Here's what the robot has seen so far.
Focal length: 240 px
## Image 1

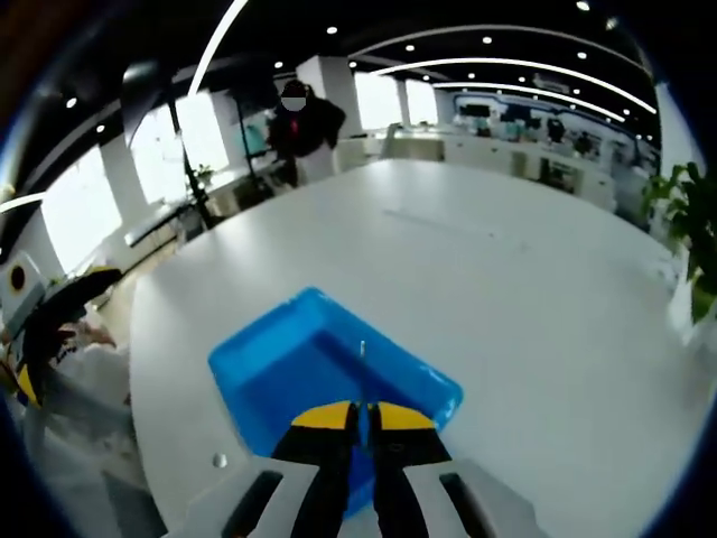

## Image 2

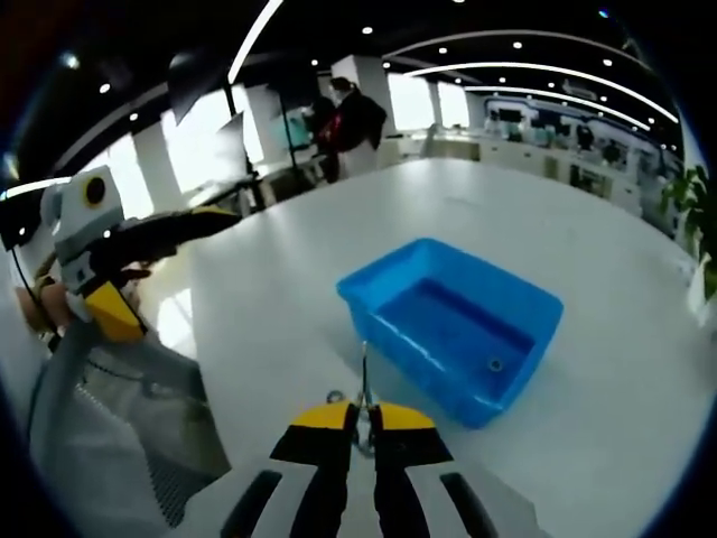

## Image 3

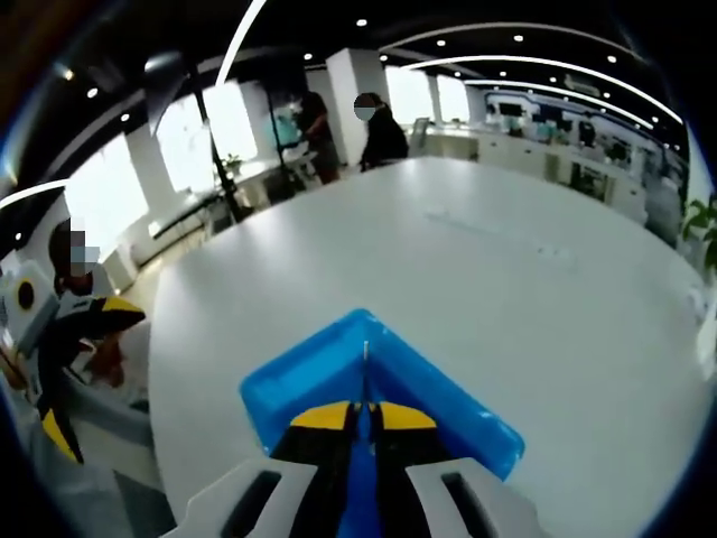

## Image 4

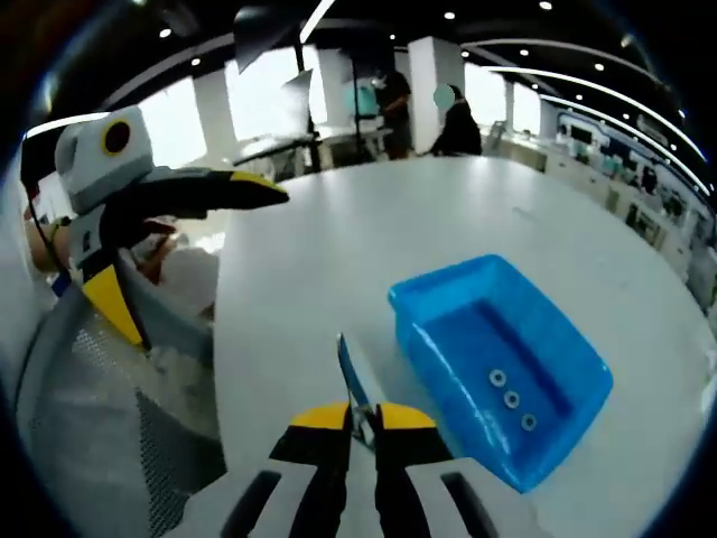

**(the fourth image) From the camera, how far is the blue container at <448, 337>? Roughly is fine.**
8 inches

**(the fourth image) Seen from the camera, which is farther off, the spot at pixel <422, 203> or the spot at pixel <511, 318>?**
The spot at pixel <422, 203>

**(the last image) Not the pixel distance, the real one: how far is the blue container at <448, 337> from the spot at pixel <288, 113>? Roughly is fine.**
34 inches

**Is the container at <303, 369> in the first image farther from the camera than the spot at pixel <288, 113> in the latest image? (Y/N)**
N

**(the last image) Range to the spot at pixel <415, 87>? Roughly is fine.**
106 inches

